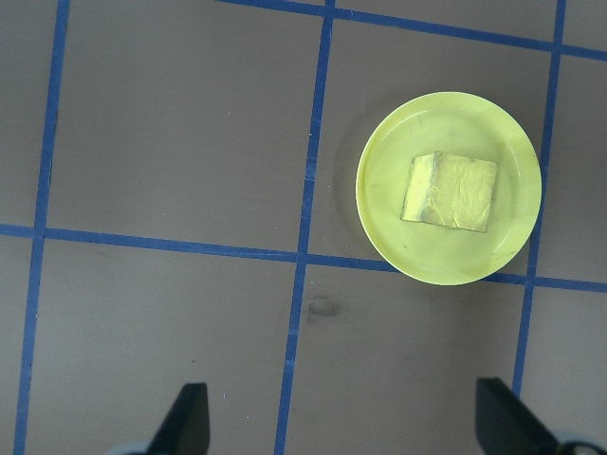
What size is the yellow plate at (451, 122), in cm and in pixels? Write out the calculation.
Real span: about 18.4 cm
Opposite edges: (448, 92), (448, 283)
Apparent span = 283 - 92 = 191 px
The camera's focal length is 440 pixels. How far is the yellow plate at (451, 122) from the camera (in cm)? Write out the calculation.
Distance = focal length * real span / apparent span = 440 * 18.4 / 191 = 42.4 cm
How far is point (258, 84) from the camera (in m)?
0.415
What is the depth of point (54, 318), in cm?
40.6
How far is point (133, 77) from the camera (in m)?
0.404
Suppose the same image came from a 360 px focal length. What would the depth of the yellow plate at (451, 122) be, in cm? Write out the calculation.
Distance = focal length * real span / apparent span = 360 * 18.4 / 191 = 34.7 cm
